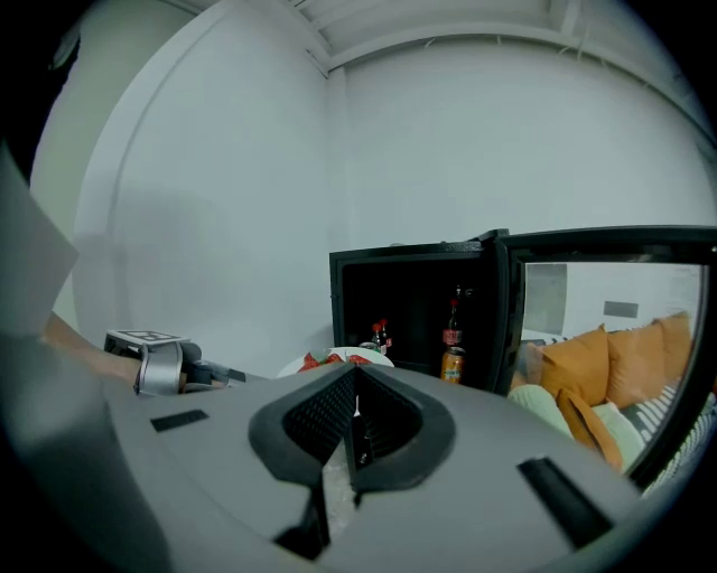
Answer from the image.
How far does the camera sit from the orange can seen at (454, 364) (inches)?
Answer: 14.0 in.
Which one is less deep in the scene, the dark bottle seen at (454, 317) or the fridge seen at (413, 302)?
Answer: The dark bottle.
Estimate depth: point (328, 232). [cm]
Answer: 91.3 cm.
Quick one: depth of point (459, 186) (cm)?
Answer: 65.1 cm.
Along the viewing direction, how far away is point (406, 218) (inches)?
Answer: 30.3 in.
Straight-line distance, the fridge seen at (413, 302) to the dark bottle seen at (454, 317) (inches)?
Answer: 5.4 in.
